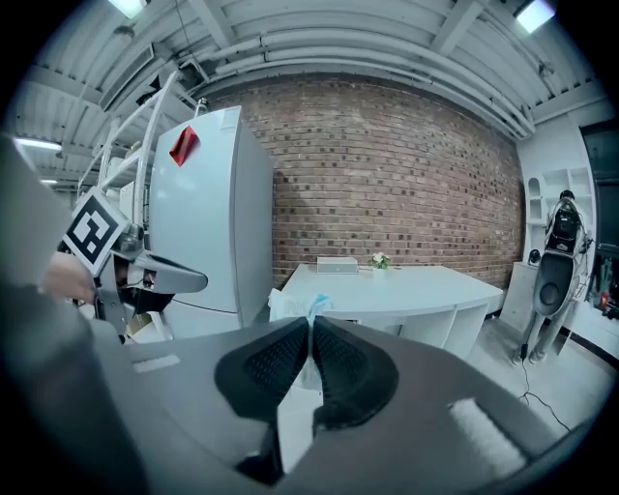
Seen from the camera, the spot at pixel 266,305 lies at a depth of 89.7 cm.
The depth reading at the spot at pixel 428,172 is 94.1 cm.
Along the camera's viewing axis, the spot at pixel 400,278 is 76.9 cm out.
